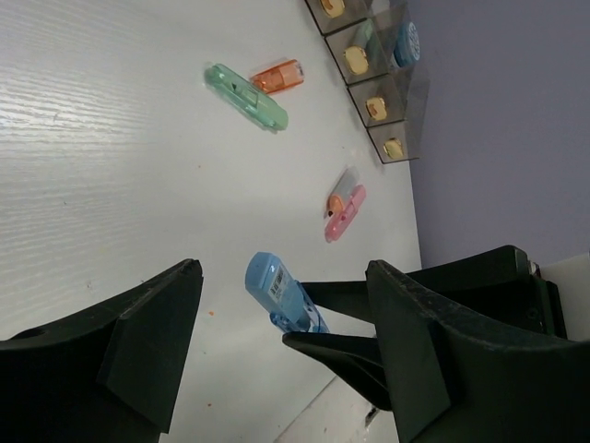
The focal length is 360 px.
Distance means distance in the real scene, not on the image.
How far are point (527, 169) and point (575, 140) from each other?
0.09 meters

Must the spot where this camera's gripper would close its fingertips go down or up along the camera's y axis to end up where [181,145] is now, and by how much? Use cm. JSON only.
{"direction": "up", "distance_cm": 7.7}

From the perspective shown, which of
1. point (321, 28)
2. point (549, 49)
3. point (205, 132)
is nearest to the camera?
point (205, 132)

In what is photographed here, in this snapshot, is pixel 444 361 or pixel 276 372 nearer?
pixel 444 361

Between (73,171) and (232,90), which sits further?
(232,90)

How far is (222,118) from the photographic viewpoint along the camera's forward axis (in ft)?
1.01

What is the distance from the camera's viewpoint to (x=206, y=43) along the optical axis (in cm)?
29.8

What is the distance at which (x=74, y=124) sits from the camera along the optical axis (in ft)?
0.68

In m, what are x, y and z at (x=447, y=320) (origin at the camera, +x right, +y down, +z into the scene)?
(0.034, 0.021, 0.082)

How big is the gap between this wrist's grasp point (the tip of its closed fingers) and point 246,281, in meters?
0.02

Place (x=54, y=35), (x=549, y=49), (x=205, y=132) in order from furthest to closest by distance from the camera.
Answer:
(x=549, y=49) > (x=205, y=132) > (x=54, y=35)

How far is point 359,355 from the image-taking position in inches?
7.01

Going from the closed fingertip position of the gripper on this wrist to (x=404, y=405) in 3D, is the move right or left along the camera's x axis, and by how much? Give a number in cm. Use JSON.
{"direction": "right", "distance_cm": 3.6}

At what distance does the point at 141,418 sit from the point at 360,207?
1.520 feet

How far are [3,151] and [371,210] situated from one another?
1.543ft

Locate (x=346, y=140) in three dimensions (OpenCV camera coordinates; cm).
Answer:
(6.8, -12.1, 50.8)

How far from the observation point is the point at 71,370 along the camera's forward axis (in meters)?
0.07

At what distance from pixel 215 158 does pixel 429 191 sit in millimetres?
611

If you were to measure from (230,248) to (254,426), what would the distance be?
0.16 metres

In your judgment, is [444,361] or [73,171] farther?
[73,171]

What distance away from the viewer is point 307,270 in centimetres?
40.1

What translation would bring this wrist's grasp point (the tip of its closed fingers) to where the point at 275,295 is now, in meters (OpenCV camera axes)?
(-0.005, 0.016, 0.020)

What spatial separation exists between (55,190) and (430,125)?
0.74 m

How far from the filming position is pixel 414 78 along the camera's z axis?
68.7 cm

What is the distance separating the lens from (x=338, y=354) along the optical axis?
189 millimetres

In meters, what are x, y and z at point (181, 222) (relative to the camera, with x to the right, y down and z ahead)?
(-0.086, -0.003, 0.265)

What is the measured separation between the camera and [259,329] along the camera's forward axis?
12.90 inches
